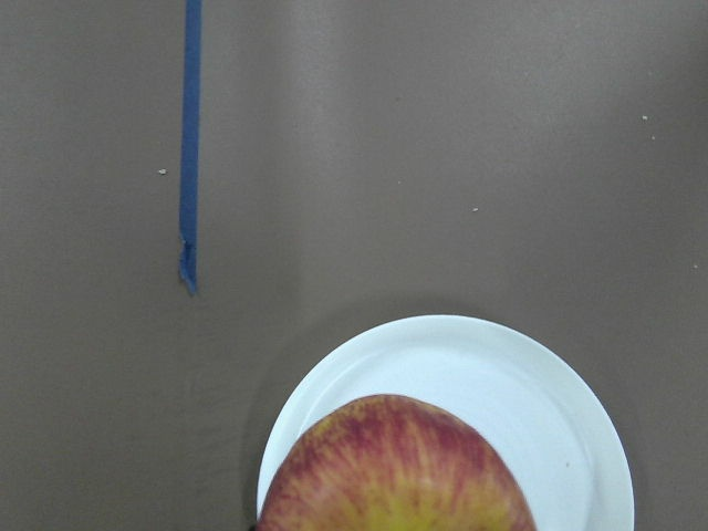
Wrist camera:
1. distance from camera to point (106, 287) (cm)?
28.2
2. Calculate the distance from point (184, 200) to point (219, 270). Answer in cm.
4.5
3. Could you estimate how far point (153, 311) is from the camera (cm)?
28.0
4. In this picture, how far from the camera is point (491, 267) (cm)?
28.9
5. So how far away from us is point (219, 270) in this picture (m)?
0.284
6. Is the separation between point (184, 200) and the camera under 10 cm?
No
